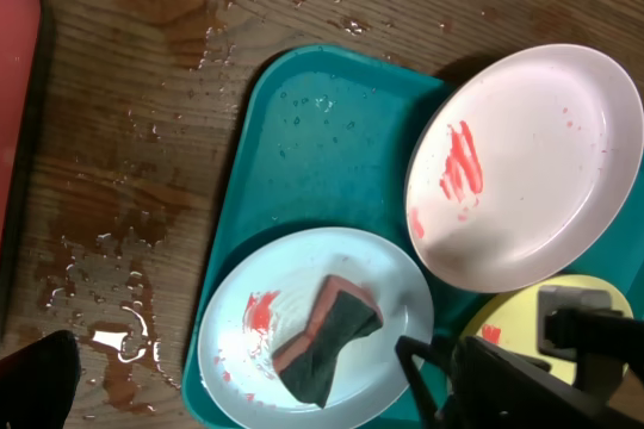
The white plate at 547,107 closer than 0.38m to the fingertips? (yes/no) Yes.
